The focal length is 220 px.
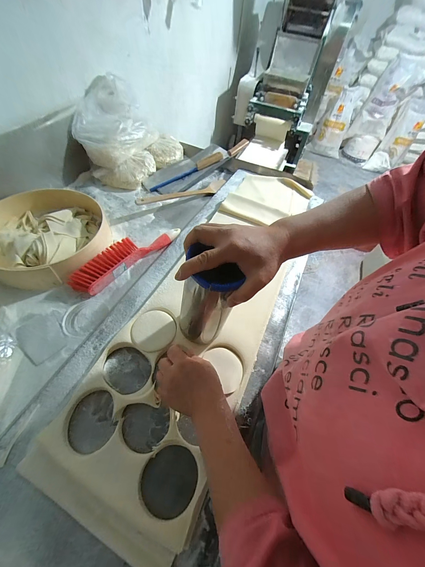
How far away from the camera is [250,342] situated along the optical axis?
458 millimetres

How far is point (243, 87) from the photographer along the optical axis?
4.954 ft

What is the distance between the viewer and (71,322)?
1.597 ft

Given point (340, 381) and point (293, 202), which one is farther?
point (293, 202)

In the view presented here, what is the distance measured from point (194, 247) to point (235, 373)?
257 mm

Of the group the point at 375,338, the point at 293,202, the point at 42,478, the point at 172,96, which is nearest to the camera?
the point at 375,338

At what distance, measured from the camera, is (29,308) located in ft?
1.629

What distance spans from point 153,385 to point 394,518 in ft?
1.150

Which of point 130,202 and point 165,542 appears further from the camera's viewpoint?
point 130,202

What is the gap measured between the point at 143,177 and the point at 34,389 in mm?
678

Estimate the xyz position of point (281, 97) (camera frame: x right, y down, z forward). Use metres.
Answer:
(0.462, -1.246, 1.488)

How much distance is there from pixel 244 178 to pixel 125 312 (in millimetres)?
662

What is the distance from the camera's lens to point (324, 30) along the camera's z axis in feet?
4.397

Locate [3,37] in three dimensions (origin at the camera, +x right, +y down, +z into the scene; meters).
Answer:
(-0.499, -0.588, 0.529)

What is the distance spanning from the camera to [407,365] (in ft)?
0.506

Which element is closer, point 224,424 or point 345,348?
point 345,348

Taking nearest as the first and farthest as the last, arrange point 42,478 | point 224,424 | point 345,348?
point 345,348 < point 224,424 < point 42,478

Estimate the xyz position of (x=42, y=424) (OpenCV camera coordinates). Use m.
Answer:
(-0.276, 0.229, 0.361)

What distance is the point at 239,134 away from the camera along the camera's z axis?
2.249m

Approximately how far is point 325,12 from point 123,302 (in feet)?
6.869

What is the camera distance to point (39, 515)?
0.302 meters

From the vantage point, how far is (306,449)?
201 mm

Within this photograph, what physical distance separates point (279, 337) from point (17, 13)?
0.961 m
